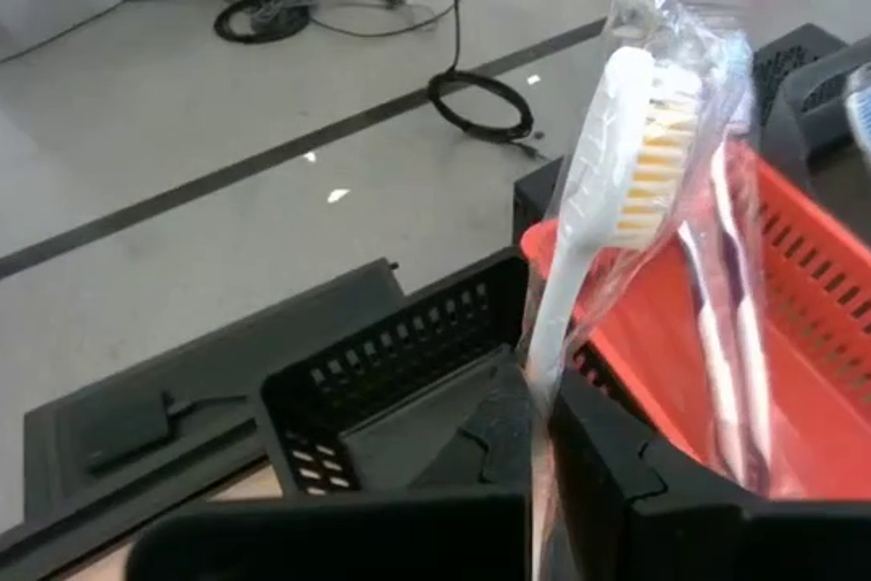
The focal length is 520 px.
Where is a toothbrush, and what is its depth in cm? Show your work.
Pixel: (629, 160)
Edge pixels: (558, 219), (644, 248)
Size in pixels = √((644 − 558)² + (248 − 219)²) = 91 px
Physical size ≈ 1.5 cm
Depth = focal length × physical size / size in pixels = 520 × 1.5 / 91 = 8.6 cm
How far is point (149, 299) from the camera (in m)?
1.25
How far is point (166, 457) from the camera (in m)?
0.19
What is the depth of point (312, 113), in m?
1.57
